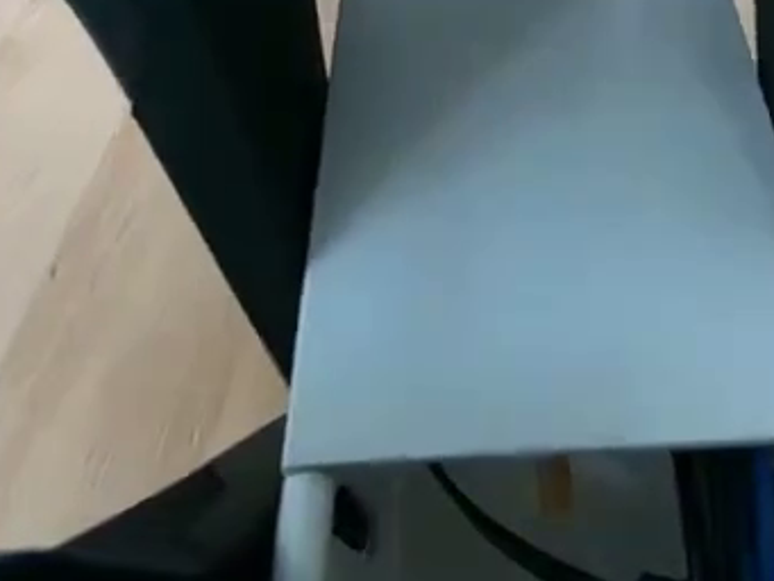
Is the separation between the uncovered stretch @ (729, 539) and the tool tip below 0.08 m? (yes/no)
yes
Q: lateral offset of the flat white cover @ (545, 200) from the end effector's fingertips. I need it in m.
It comes to 0.003 m left.
